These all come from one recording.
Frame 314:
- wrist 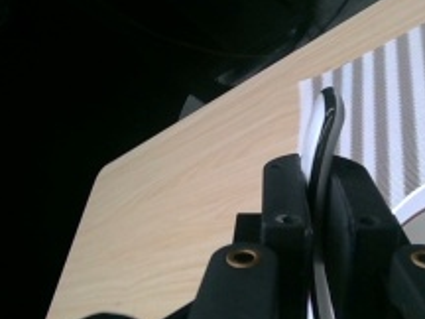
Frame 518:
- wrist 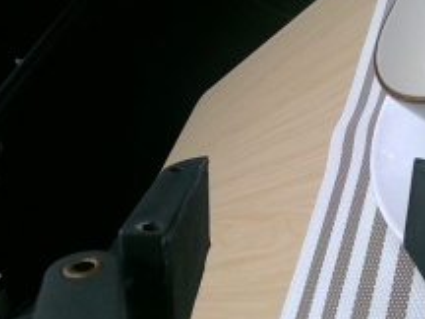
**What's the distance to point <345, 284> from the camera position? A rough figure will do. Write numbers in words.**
Nine inches.

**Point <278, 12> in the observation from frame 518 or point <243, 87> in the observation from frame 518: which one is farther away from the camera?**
Point <278, 12> in the observation from frame 518.

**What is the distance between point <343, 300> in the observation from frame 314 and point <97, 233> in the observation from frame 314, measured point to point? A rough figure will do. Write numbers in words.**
Twenty-six inches.

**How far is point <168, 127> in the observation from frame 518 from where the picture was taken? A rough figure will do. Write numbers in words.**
Sixty inches.

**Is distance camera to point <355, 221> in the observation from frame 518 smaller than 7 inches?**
No.

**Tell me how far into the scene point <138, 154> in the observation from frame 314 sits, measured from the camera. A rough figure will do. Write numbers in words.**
Twenty-eight inches.

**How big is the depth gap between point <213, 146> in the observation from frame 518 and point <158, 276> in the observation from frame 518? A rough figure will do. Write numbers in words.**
Twenty inches.

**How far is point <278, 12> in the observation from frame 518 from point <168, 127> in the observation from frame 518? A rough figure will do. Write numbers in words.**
Twenty-five inches.

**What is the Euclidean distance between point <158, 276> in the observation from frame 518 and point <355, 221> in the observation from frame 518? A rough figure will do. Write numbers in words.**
Eight inches.

